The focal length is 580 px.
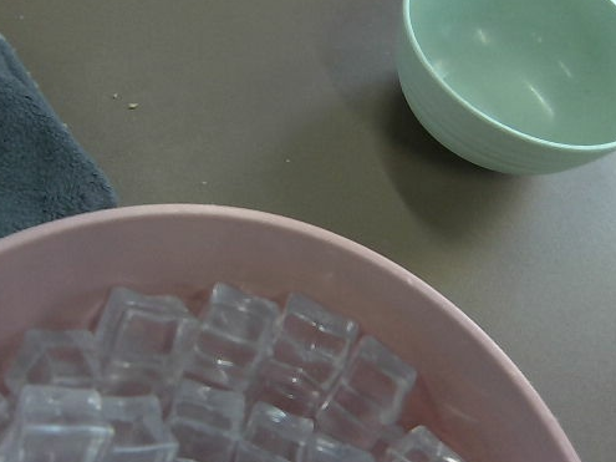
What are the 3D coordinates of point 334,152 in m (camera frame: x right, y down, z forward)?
(0.013, -0.040, 0.296)

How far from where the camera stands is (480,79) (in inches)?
12.96

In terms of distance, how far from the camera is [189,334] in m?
0.174

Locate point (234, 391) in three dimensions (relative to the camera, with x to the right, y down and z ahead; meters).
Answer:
(-0.023, 0.049, 0.176)

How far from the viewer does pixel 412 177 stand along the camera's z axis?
0.300m

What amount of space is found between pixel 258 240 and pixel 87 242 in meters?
0.046

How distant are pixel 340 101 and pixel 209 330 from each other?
0.177 meters

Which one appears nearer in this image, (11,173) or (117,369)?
(117,369)

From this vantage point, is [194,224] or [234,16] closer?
[194,224]

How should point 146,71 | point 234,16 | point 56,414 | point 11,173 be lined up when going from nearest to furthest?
point 56,414 < point 11,173 < point 146,71 < point 234,16

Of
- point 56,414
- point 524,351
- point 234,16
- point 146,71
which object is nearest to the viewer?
point 56,414

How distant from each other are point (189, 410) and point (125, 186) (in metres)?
0.126

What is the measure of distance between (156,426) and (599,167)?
0.283 meters

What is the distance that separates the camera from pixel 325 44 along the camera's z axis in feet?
1.082

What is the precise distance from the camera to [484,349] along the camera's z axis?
15.7 centimetres

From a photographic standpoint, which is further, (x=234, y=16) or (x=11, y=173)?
(x=234, y=16)

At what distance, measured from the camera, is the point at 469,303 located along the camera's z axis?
273 millimetres

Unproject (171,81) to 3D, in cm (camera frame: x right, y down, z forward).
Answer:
(-7.1, -7.7, 29.4)

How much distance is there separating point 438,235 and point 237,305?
0.463ft

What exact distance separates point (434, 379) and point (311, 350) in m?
0.038

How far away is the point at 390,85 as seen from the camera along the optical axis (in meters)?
0.327

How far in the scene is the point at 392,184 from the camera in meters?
0.295

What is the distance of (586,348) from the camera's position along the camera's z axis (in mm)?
276
